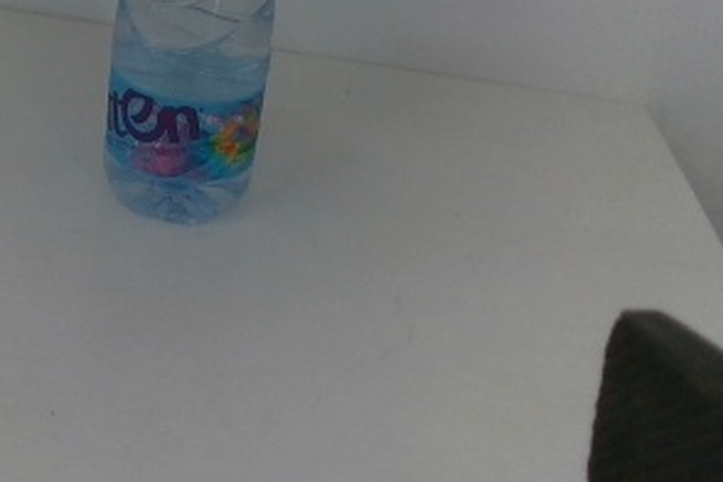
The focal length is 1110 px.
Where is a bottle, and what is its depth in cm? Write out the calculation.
Pixel: (195, 3)
Edges: (120, 11), (272, 25)
Size in pixels = √((272 − 120)² + (25 − 11)²) = 153 px
Physical size ≈ 6.1 cm
Depth = focal length × physical size / size in pixels = 1110 × 6.1 / 153 = 44.3 cm
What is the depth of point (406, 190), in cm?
52.9
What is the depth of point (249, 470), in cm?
35.7
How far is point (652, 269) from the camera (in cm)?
49.8
